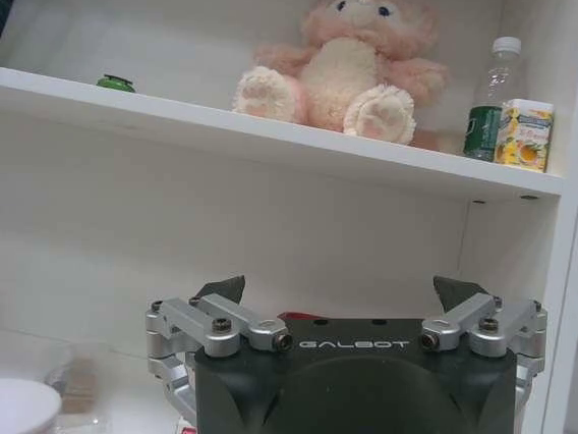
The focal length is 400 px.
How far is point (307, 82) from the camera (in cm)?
49.1
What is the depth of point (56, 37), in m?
0.629
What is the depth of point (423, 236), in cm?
60.8
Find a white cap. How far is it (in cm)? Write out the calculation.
Pixel: (505, 44)
Endpoints: (493, 45), (520, 45)
Size in the image = 520 - 493 = 27 px
Actual size: about 3.2 cm
Depth = focal length * actual size / size in the image = 400 * 3.2 / 27 = 47.4 cm
